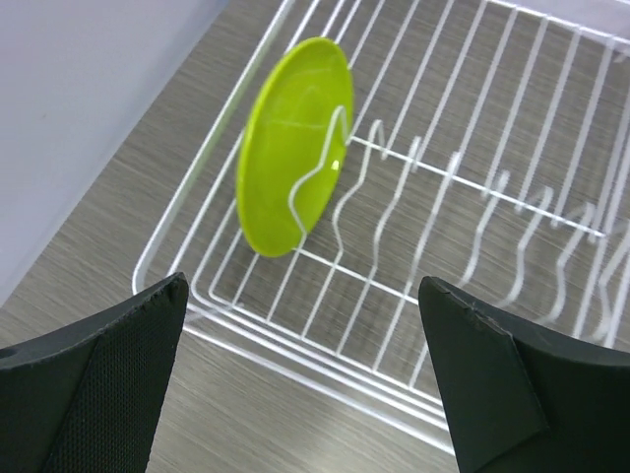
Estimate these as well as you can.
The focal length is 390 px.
Query: The lime green plate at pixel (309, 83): how far in front of the fingers, along the direction the hand points (cm)? A rough figure will do.
Result: 15 cm
